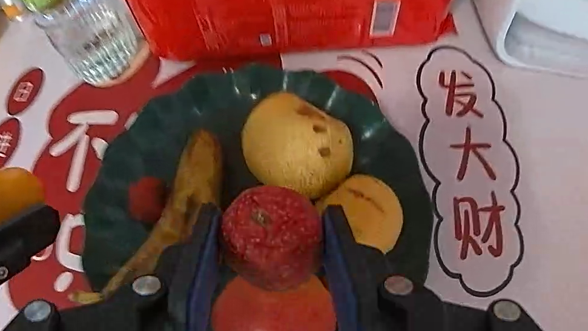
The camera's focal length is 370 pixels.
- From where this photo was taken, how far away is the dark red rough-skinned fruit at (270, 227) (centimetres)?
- 10.2 cm
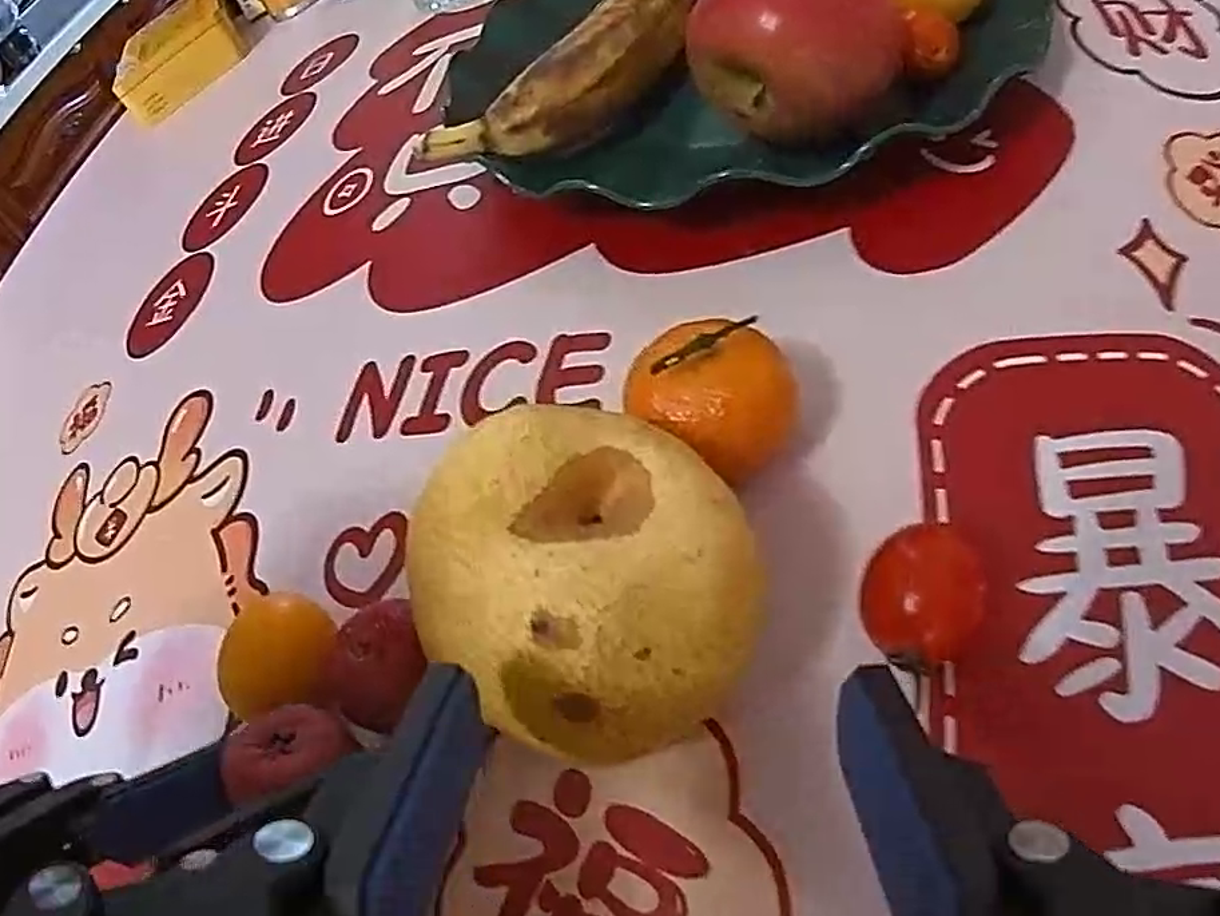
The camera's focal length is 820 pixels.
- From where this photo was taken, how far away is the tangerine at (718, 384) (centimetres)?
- 17.4 cm
